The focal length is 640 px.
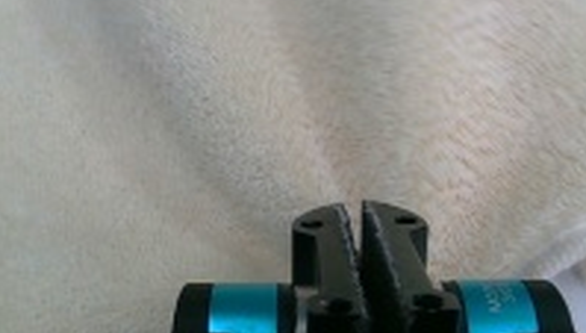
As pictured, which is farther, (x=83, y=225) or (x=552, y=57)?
(x=552, y=57)

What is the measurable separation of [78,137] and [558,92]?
0.346 feet

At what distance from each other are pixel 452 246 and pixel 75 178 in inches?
3.08

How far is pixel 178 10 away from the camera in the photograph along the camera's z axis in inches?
6.13

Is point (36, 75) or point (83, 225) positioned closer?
point (83, 225)

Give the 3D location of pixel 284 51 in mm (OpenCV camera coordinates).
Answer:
(-2, -27, 159)

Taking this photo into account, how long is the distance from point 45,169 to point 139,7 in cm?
4.6

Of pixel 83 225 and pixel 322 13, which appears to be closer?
pixel 83 225

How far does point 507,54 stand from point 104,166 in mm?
93

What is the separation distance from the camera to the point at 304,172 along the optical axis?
0.136 m

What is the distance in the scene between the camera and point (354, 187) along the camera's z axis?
136 mm

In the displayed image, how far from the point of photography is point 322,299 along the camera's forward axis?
81mm

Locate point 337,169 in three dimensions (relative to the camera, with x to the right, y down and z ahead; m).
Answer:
(0.009, 0.001, 0.139)

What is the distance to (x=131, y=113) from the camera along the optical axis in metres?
0.146

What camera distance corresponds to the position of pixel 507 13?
0.509ft

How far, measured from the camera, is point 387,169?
0.136 meters

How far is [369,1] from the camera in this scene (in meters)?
0.158
